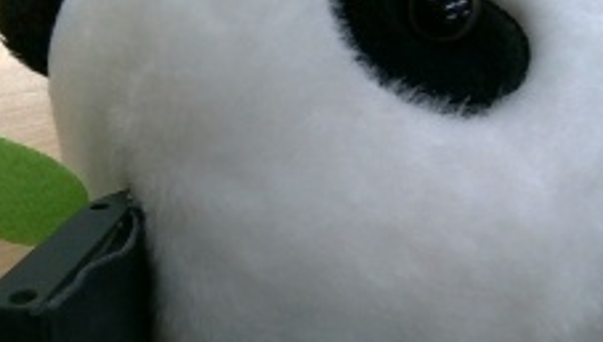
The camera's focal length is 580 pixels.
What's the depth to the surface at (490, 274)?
2.7 in, roughly.
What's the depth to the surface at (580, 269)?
2.8 in, roughly.
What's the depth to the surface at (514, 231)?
2.7 in, roughly.
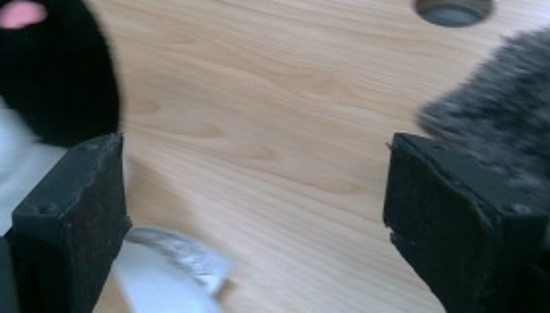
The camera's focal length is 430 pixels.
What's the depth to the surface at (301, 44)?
11.6 in, roughly.
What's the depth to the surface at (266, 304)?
7.7 in, roughly.
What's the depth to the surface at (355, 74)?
10.7 in, roughly.
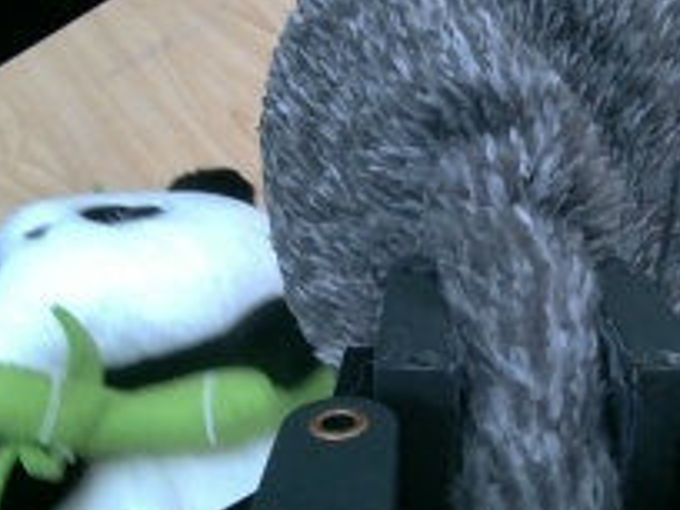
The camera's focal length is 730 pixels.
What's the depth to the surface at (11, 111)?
18.7 in, roughly.
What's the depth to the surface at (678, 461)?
2.8 in, roughly.
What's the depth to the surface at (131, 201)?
10.2 in, roughly.
